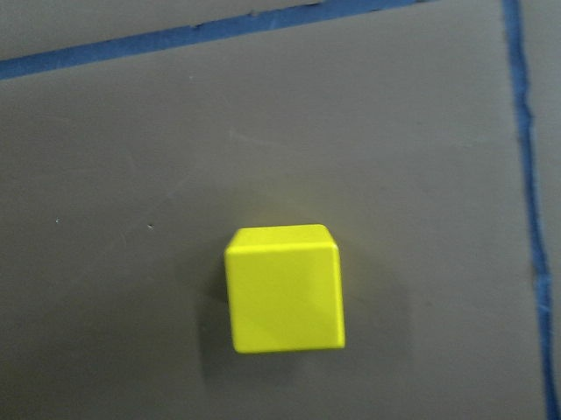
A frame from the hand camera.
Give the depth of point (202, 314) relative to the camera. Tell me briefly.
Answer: The camera is 23.6 centimeters from point (202, 314).
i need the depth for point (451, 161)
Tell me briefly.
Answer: Maybe 22.3 centimeters.
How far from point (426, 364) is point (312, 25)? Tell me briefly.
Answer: It comes to 20.1 centimeters.
